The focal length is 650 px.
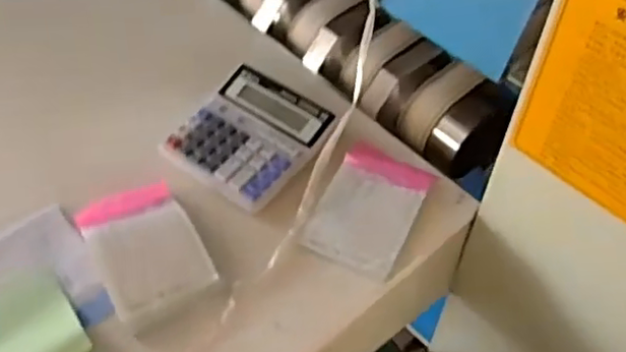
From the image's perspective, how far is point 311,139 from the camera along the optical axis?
0.780 metres

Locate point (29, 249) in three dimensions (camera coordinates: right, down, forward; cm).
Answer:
(-30.9, 8.0, 71.4)

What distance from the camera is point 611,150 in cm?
55.9

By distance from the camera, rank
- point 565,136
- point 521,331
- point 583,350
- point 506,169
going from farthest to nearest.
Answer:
point 521,331
point 583,350
point 506,169
point 565,136

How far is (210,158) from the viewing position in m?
0.770

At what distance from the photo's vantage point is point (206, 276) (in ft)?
2.227

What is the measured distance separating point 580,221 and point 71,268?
523 millimetres

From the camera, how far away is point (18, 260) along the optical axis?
707mm

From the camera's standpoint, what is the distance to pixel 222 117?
2.648ft

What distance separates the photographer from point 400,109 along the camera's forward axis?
0.845m

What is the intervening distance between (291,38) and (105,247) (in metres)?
0.413

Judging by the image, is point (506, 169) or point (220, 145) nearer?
point (506, 169)

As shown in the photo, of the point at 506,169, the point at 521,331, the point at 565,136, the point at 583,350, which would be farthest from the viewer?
the point at 521,331

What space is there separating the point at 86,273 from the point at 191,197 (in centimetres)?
13.6

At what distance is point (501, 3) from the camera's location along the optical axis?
63.6 cm

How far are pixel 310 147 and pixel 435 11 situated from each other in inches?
8.18

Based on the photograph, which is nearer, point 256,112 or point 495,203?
point 495,203

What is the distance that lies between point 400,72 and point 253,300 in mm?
358

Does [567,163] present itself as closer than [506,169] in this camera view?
Yes

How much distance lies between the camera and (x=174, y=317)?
25.75 inches

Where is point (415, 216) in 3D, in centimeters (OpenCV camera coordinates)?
(11.3, 4.4, 72.4)

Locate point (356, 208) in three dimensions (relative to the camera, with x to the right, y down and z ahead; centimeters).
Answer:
(4.8, 3.6, 73.2)

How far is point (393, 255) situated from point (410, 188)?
0.298ft
